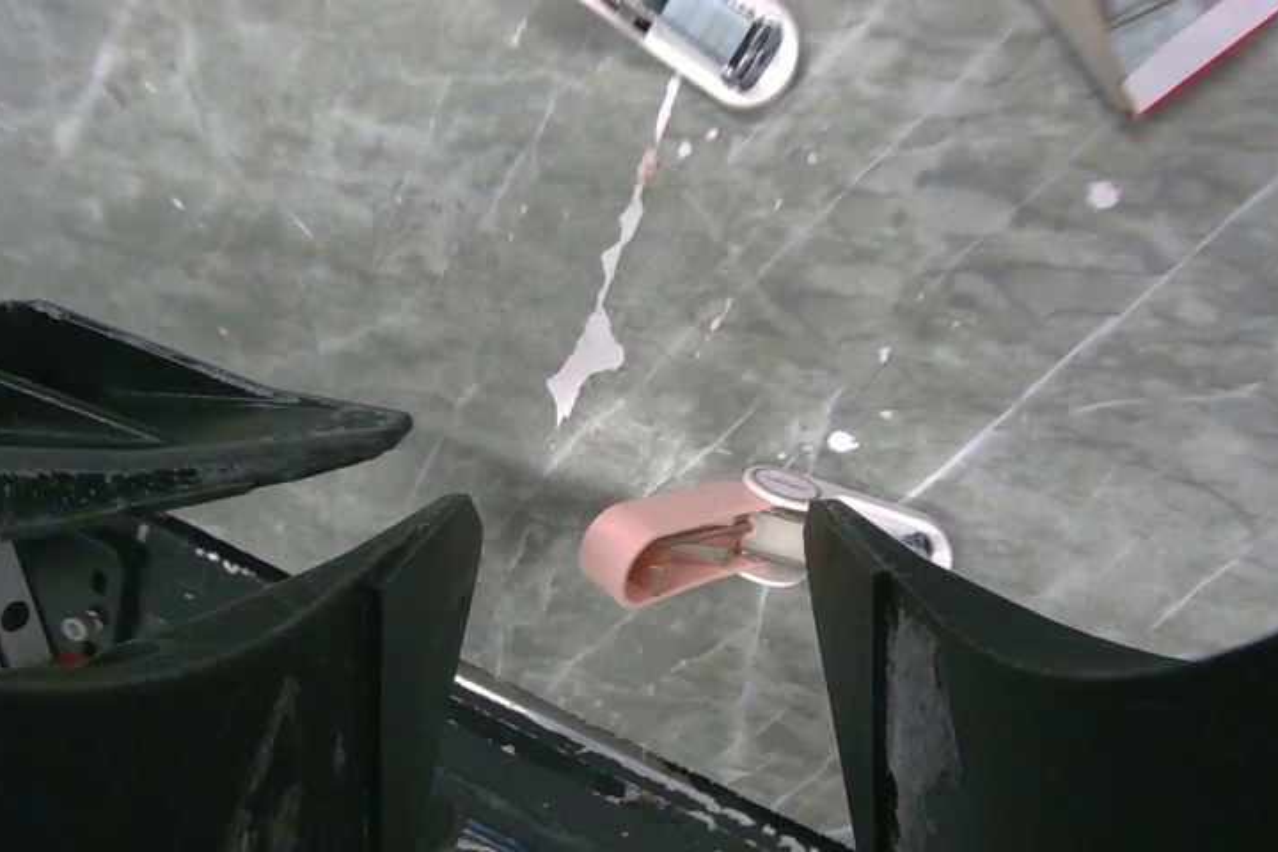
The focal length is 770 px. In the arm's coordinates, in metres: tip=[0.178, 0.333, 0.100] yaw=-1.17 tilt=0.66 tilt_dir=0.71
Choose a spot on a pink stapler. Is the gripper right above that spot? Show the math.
Pink stapler: at (686, 536)
Going straight down, the gripper lands at: (721, 411)
Offset right in the image ≈ -0.001 m
Offset up in the image ≈ -0.023 m
Image right, in the arm's axes = (cos(yaw), sin(yaw)) = (cos(-1.17), sin(-1.17)) = (0.390, -0.921)
Image up, in the arm's axes = (-sin(yaw), cos(yaw)) = (0.921, 0.390)
Move = offset right × image right + offset up × image up = -0.001 × (0.390, -0.921) + (-0.023) × (0.921, 0.390) = (-0.022, -0.008) m
New position = tip + move = (0.178, 0.333) + (-0.022, -0.008) = (0.156, 0.325) m
Length of the move = √((-0.022)² + (-0.008)²) = 0.023 m
Lined up (within 0.02 m)? 0.023 ≥ 0.02, so no
